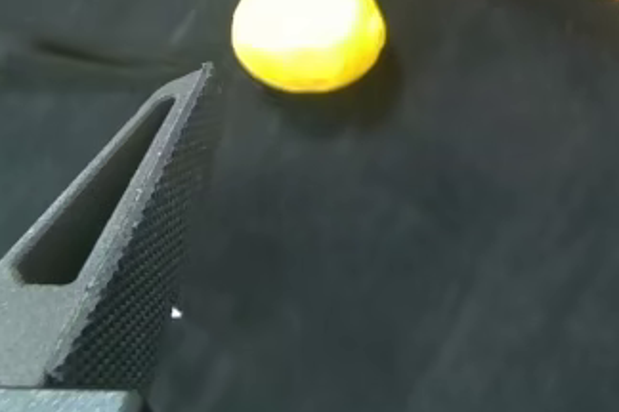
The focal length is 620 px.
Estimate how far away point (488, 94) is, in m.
0.328
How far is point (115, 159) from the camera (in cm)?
9.9
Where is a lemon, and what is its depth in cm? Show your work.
Location: (304, 29)
Edges: (232, 29), (386, 29)
Size in the image = 386 - 232 = 154 px
Real size ≈ 8.0 cm
Depth = focal length * real size / size in the image = 620 * 8.0 / 154 = 32.2 cm
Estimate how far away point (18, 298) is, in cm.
7.7
